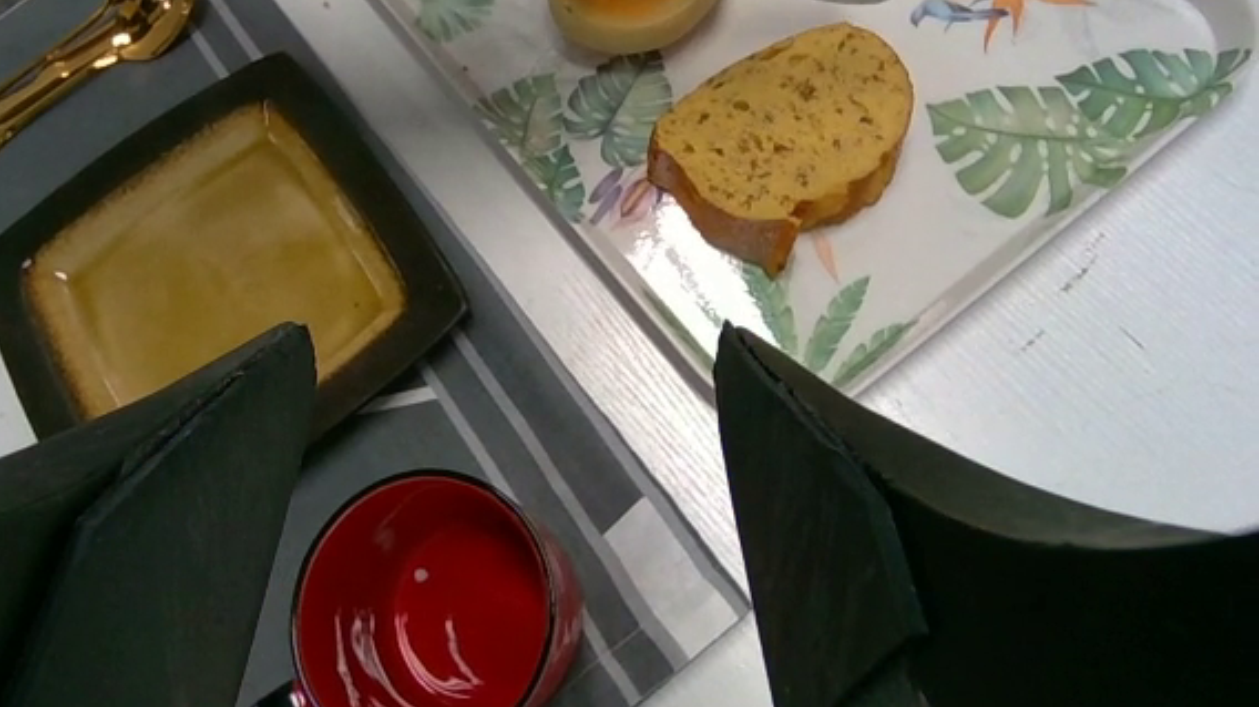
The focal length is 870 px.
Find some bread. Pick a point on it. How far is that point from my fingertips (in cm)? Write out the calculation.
Where the fingertips would meet: pixel (513, 347), depth ≈ 14.9 cm
Bread: pixel (783, 142), depth ≈ 38.1 cm
Ahead = object depth - fingertip depth = 38.1 - 14.9 = 23.2 cm
Right of the fingertips ≈ 10.9 cm
Down from the fingertips ≈ -6.4 cm
Total distance = √(ahead² + right² + down²) = √(23.2² + 10.9² + (-6.4)²) = 26.4 cm
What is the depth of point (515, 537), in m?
0.34
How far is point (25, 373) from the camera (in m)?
0.41
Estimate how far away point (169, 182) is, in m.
0.45
